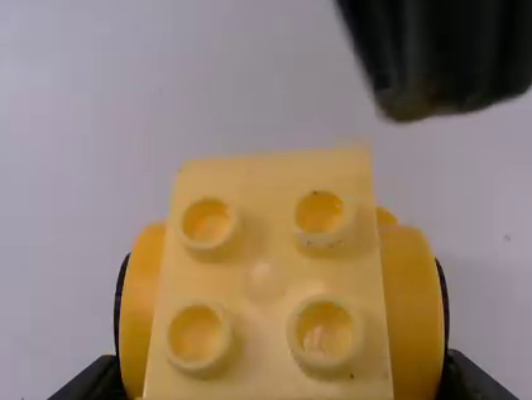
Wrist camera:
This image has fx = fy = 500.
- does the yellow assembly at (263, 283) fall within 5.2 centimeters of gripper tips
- yep
